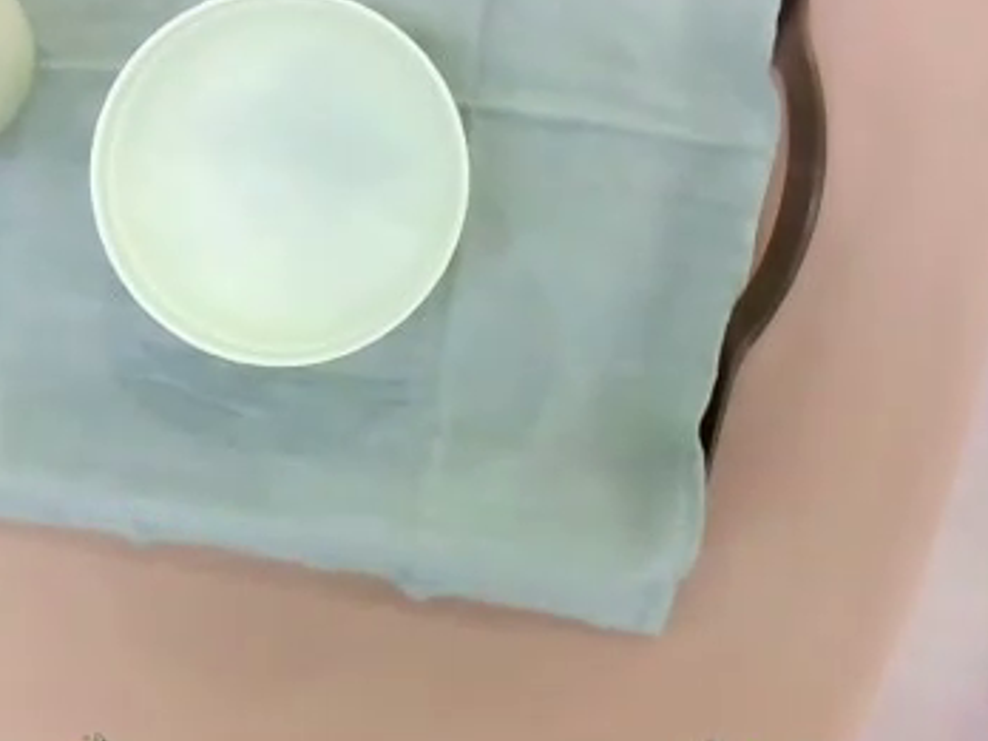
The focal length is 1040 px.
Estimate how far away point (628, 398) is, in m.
0.358
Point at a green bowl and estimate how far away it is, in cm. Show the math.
Position in the image: (279, 174)
Endpoints: (112, 260), (450, 91)
Apparent size = √((450 - 112)² + (260 - 91)²) = 378 px
Real size ≈ 11.7 cm
Distance = focal length · real size / apparent size = 1040 · 11.7 / 378 = 32.2 cm
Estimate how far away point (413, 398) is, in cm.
36.9
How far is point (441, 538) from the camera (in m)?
0.369
